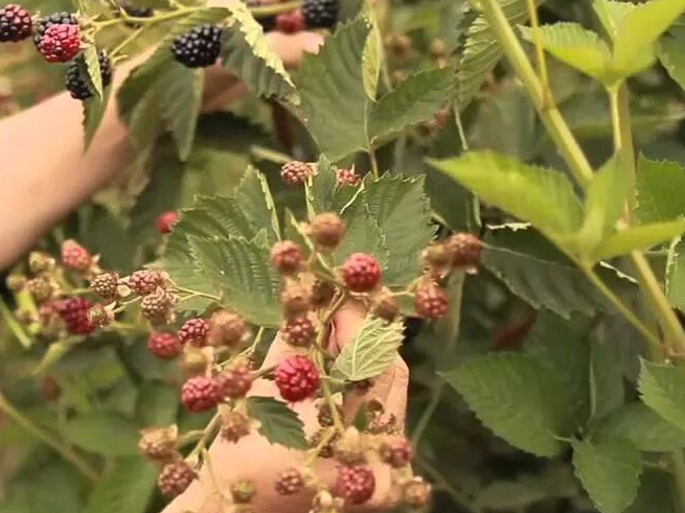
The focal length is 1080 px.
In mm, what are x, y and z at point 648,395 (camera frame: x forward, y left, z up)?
(379, -106, -48)

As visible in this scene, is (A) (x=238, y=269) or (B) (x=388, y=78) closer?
(A) (x=238, y=269)

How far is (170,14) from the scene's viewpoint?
1.77ft

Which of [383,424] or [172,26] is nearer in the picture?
[383,424]

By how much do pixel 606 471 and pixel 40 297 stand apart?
33 centimetres

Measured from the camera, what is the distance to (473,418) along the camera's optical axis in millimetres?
752

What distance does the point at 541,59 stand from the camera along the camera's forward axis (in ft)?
1.12

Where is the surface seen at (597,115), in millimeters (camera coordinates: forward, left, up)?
(691, -162, 90)

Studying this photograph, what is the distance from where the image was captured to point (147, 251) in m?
0.74

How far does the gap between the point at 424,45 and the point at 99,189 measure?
10.3 inches

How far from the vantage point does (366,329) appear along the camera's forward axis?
0.39 m

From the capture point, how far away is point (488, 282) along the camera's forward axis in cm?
76

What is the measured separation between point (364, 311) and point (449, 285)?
0.18 meters

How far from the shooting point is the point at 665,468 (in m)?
0.58

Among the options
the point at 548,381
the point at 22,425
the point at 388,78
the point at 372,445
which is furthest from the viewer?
the point at 22,425

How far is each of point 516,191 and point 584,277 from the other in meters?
0.26

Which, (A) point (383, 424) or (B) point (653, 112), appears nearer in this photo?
(A) point (383, 424)

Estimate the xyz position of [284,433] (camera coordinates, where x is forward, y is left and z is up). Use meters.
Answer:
(0.39, 0.02, -0.06)

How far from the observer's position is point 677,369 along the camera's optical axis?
0.40 meters

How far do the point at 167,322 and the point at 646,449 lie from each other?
8.9 inches

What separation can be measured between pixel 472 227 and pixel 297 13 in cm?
19

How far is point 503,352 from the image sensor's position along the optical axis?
0.53m

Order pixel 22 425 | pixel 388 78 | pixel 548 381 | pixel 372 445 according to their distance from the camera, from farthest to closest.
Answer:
1. pixel 22 425
2. pixel 388 78
3. pixel 548 381
4. pixel 372 445
